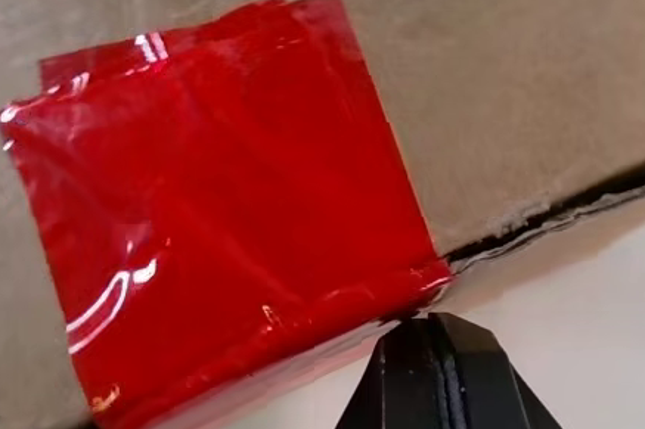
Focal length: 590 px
Side to side, the width of the red tape located at x=229, y=220 is about 0.047m.
